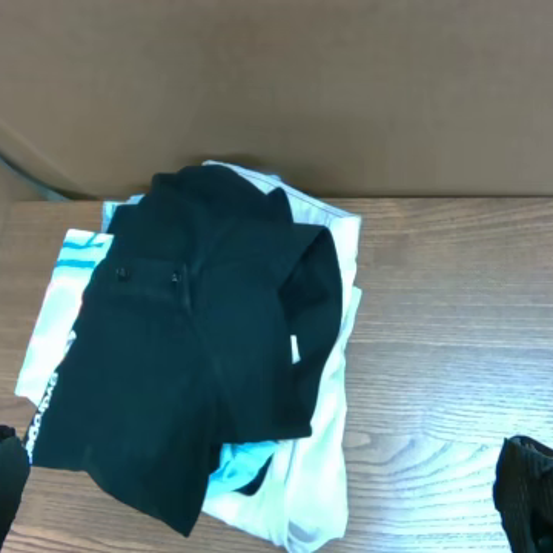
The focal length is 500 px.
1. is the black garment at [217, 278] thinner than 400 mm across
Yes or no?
yes
